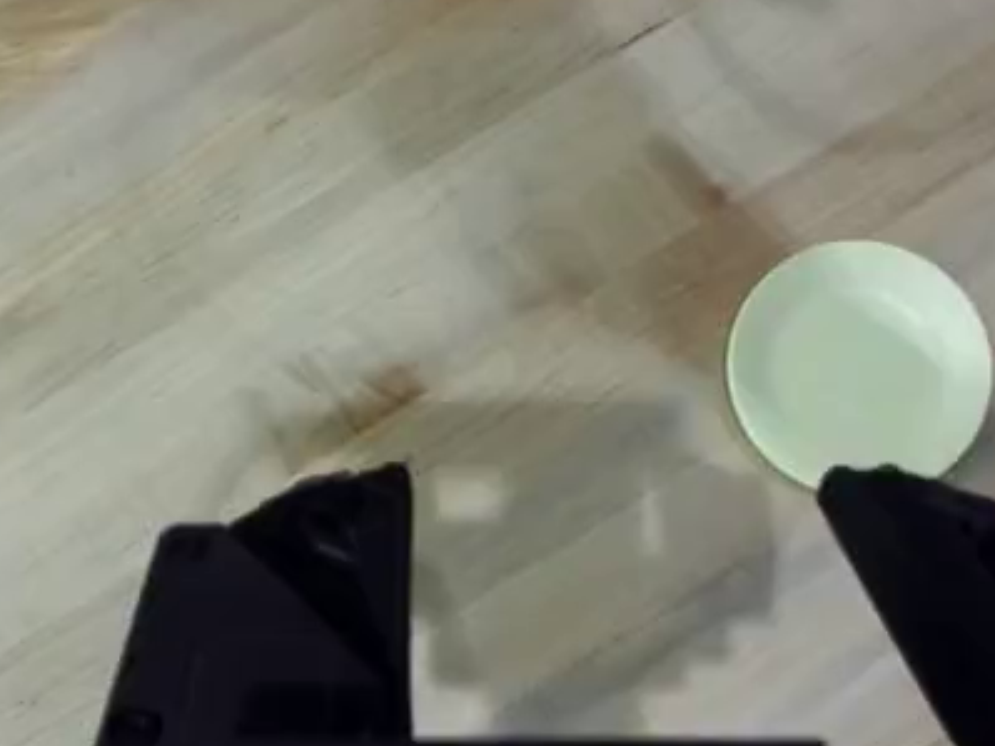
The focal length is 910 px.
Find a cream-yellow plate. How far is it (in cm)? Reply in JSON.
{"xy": [859, 363], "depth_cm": 40.5}
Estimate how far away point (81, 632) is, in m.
0.41
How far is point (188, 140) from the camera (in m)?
0.43
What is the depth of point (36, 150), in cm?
43.3
